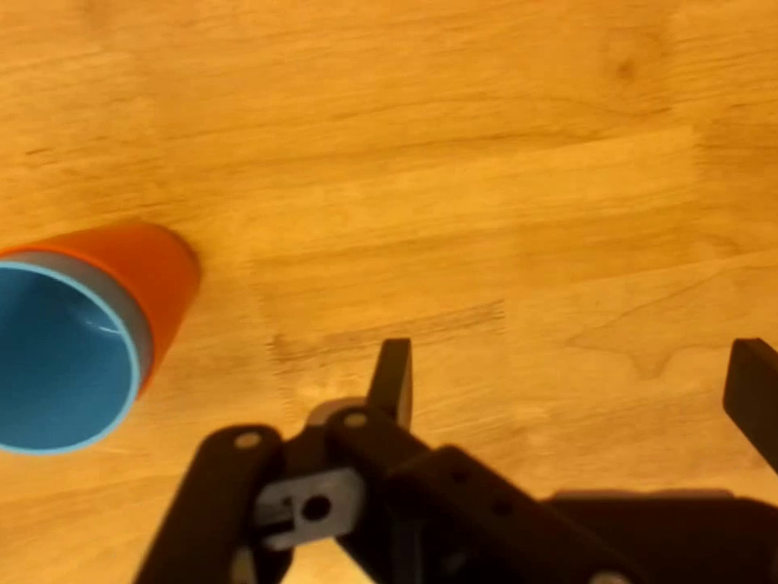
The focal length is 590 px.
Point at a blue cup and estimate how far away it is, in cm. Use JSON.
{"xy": [49, 341], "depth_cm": 26.8}
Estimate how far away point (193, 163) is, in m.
0.295
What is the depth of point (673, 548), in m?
0.085
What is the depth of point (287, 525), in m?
0.110
